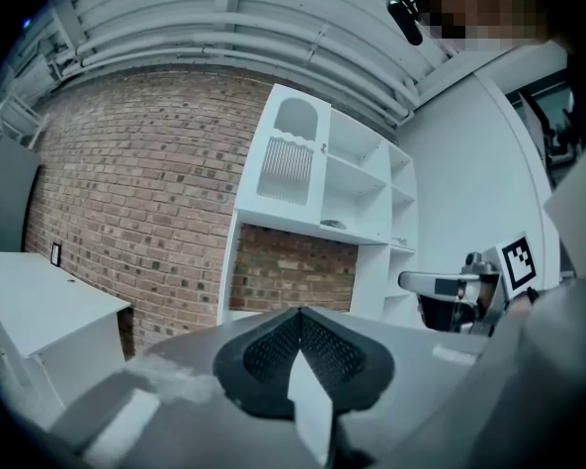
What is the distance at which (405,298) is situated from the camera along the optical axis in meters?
0.73

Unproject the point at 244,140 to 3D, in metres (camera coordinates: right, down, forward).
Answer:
(-0.287, -0.552, 0.770)

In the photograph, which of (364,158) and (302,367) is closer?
(302,367)

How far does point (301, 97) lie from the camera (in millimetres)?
549

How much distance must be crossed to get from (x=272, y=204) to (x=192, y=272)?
0.55 metres

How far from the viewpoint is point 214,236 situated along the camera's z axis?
0.70 meters

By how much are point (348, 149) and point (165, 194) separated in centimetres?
112.2

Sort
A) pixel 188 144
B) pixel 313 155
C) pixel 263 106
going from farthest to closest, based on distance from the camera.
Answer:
pixel 263 106, pixel 188 144, pixel 313 155

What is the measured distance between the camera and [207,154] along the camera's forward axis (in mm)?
701

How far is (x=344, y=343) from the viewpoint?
6.1 centimetres

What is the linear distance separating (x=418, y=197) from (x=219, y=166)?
58.01 inches

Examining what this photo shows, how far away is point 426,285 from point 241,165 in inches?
34.86

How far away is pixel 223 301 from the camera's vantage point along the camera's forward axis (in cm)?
44.5

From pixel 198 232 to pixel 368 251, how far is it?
90.5cm

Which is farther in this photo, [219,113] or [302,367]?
[219,113]

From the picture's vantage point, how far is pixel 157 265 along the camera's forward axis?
59.2cm

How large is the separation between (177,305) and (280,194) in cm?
74.7

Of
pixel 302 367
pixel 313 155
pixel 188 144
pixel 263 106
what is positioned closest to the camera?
pixel 302 367

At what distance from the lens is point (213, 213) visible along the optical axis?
2.307 ft

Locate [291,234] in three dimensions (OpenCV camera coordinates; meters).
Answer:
(-0.011, 0.003, 0.817)

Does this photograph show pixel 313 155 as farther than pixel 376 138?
No

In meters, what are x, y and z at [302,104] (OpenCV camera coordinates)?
(0.045, -0.603, 0.557)

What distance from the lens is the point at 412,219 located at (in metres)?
0.77
